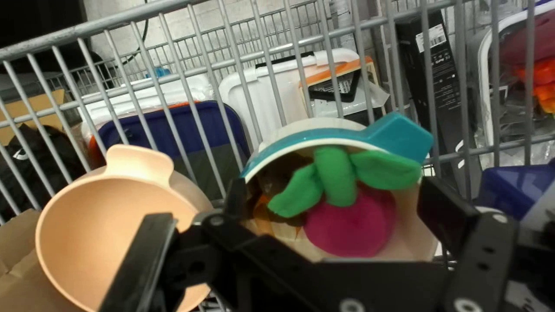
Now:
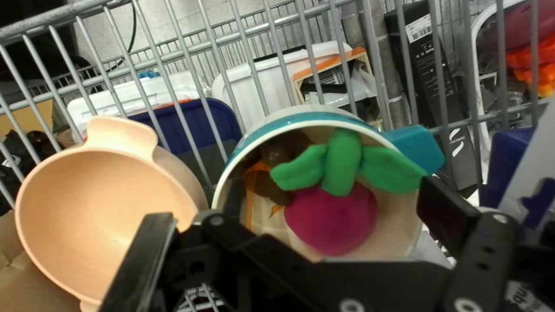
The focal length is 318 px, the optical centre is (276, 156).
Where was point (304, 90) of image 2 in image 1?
[310, 97]
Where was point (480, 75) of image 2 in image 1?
[490, 88]
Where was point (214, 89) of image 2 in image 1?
[221, 91]
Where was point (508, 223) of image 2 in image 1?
on the gripper
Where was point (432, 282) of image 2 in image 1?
on the gripper
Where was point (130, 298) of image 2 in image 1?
on the gripper
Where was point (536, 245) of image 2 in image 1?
on the gripper
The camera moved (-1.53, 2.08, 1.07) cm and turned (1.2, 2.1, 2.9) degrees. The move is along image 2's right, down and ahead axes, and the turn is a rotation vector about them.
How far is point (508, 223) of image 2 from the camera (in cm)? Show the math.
Match in image 1: it moves with the camera, so can't triangulate
Depth ≈ 10.1 cm
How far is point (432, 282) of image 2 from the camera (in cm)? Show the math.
Match in image 1: it moves with the camera, so can't triangulate
Depth ≈ 8.4 cm
